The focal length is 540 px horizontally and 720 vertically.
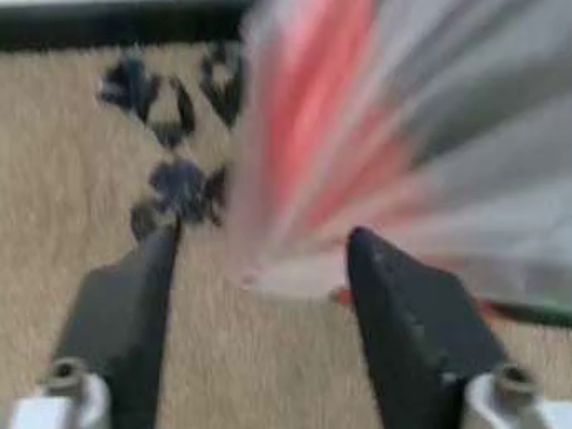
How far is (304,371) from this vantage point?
0.51 meters

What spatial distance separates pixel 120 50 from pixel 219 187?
158 mm

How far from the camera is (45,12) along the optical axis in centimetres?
51.8

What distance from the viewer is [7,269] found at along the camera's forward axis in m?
0.46

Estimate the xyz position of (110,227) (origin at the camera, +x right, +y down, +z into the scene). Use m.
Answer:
(-0.169, 0.010, 0.507)

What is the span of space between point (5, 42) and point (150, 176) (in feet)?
0.58

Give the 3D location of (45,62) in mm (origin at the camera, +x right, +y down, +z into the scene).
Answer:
(-250, -119, 545)

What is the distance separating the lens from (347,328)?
1.765 ft

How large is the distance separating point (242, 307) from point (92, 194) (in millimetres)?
169

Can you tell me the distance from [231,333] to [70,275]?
0.510 feet

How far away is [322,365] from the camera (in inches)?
20.39

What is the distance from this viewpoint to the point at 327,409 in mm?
503

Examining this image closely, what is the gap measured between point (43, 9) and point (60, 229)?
16.5cm

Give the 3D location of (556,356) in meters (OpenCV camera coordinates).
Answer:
(0.278, 0.112, 0.585)

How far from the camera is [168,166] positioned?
54.7cm

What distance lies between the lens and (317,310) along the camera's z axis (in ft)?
1.76

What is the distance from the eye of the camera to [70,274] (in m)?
0.48
